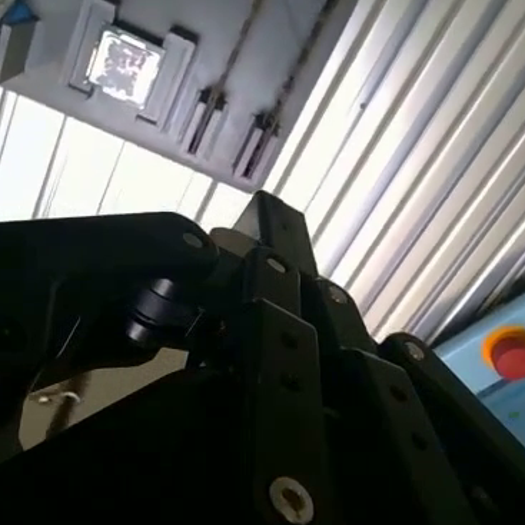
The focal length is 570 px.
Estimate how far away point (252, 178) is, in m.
0.338
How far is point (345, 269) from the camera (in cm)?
40.2
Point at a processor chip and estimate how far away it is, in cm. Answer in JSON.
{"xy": [123, 70], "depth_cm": 32.0}
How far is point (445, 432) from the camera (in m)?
0.101
